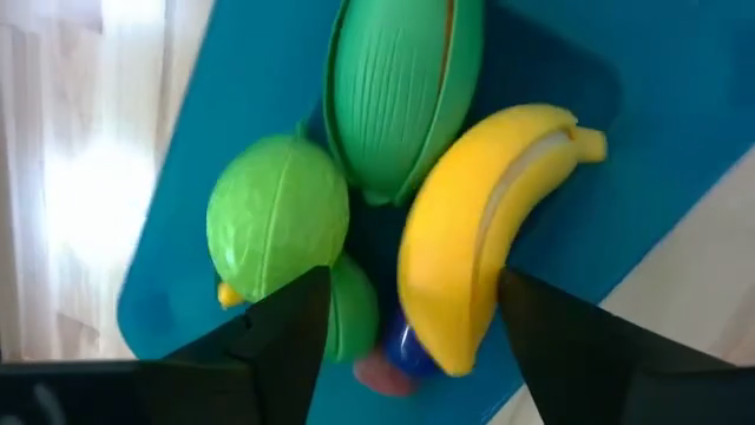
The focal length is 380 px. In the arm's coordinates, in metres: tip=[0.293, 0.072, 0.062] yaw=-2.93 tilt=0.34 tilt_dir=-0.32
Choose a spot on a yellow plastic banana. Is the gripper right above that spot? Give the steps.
Yellow plastic banana: at (473, 236)
Where the gripper would land: (416, 282)
Error right in the picture ≈ 0.015 m
Error up in the picture ≈ 0.014 m
Picture right, in the arm's axes = (cos(yaw), sin(yaw)) = (cos(-2.93), sin(-2.93)) = (-0.978, -0.210)
Picture up, in the arm's axes = (-sin(yaw), cos(yaw)) = (0.210, -0.978)
Move = error right × picture right + error up × picture up = 0.015 × (-0.978, -0.210) + 0.014 × (0.210, -0.978) = (-0.012, -0.017) m
New position = tip + move = (0.293, 0.072) + (-0.012, -0.017) = (0.281, 0.055) m
Length of the move = √((-0.012)² + (-0.017)²) = 0.021 m
Lined up (within 0.02 m)? 0.021 ≥ 0.02, so no
